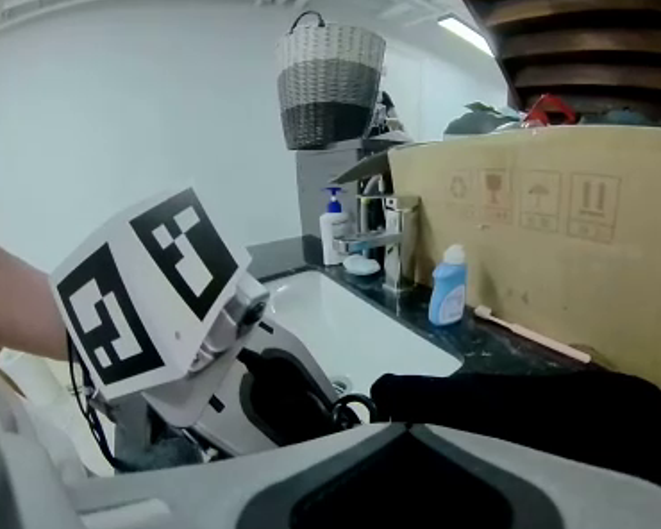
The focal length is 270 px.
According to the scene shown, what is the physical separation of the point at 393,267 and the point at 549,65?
2065 mm

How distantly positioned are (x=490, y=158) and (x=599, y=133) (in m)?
0.131

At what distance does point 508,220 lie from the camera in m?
0.284

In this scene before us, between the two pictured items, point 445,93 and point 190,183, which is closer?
point 190,183

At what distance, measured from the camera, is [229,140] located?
2220 millimetres

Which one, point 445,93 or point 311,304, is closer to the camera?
point 311,304

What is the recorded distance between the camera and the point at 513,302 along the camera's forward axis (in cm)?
31.3

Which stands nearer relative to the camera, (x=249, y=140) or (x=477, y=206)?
(x=477, y=206)

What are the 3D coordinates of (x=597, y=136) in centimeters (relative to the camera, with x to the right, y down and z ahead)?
(23.0, -12.8, 16.0)

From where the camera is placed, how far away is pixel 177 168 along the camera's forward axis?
6.989 feet

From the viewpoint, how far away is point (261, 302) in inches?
6.54

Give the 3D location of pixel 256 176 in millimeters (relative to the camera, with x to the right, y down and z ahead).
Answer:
(-652, -755, 2390)

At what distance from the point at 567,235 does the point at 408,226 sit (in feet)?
0.819

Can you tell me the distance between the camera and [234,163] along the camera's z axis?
229.0 centimetres

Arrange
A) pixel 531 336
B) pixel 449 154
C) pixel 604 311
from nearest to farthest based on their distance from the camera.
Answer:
pixel 604 311 → pixel 531 336 → pixel 449 154

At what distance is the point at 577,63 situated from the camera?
1078mm

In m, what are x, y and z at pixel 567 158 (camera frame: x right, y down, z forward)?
(0.223, -0.115, 0.195)

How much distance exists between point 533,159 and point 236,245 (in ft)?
0.956

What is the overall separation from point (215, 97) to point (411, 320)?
2.456 meters

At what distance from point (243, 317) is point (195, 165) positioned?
2.419m

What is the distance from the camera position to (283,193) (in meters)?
2.516

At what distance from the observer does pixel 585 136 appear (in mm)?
171

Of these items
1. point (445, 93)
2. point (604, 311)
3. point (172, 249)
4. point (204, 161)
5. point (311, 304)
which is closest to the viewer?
point (172, 249)
